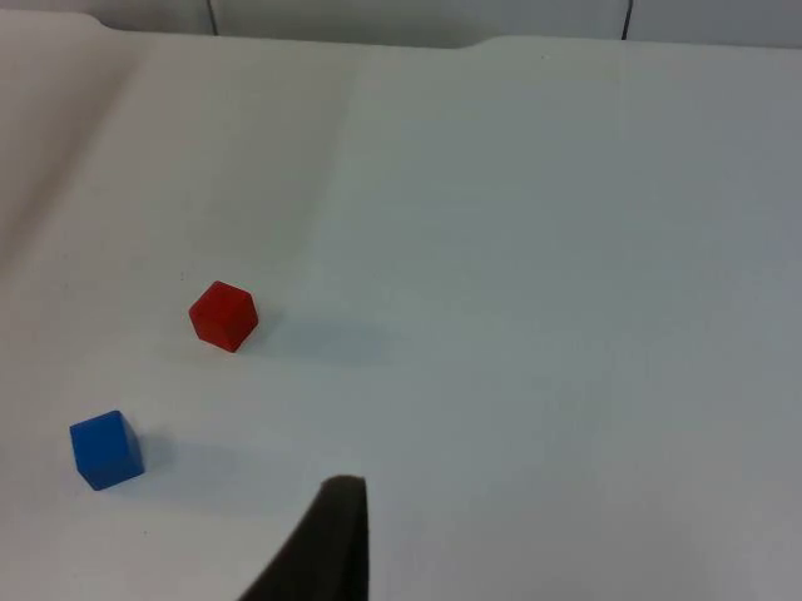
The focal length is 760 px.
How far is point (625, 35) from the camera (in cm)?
71.6
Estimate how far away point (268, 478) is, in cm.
43.4
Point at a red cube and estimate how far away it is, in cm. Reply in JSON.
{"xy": [223, 317], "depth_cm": 47.7}
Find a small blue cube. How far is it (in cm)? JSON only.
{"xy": [107, 448], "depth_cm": 41.6}
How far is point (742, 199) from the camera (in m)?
0.572
